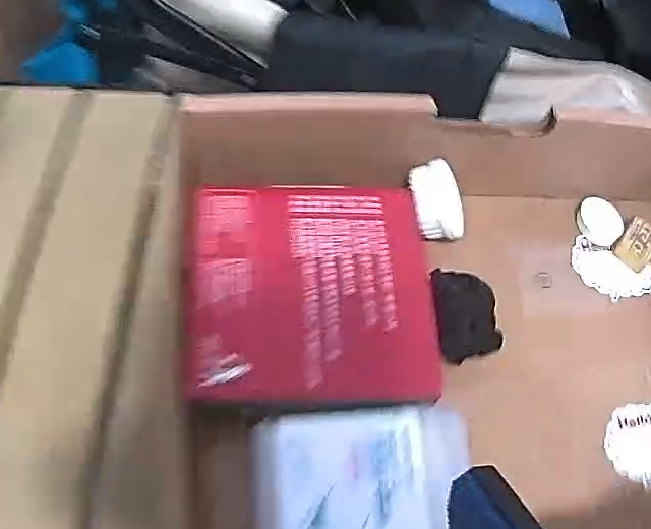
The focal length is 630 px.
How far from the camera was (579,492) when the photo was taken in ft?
0.89

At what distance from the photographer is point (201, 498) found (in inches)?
9.80

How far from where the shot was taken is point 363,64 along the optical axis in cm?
42.3

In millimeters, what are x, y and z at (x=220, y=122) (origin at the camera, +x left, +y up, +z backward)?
(46, 65, -278)

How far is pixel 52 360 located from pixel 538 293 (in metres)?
0.25

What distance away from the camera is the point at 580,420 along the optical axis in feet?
0.95

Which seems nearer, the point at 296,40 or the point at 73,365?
the point at 73,365

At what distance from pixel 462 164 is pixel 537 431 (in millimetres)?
141

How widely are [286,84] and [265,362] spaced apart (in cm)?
26.2

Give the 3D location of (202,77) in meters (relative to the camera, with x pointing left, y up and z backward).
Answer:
(0.096, 0.154, -0.492)

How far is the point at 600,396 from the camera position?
299 millimetres

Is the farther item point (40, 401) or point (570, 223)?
point (570, 223)

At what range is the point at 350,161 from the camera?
30.6 centimetres

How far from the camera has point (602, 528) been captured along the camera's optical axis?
10.39 inches

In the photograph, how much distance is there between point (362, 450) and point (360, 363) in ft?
0.12

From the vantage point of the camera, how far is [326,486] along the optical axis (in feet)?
0.71

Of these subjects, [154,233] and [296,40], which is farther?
[296,40]
